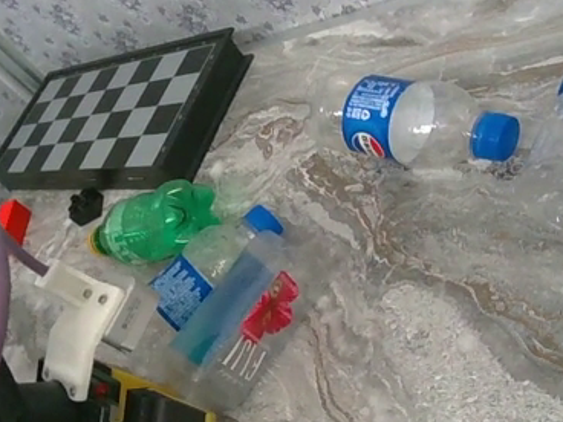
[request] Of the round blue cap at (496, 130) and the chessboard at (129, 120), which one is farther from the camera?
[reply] Seen from the camera, of the chessboard at (129, 120) and the round blue cap at (496, 130) the further one is the chessboard.
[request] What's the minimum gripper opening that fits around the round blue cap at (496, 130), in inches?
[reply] The real-world width of the round blue cap at (496, 130) is close to 1.2 in.
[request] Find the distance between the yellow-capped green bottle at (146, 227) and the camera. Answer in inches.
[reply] The yellow-capped green bottle at (146, 227) appears at a camera distance of 19.4 in.
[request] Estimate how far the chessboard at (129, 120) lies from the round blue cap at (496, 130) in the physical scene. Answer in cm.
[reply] The 3D distance between the round blue cap at (496, 130) and the chessboard at (129, 120) comes to 39.0 cm.
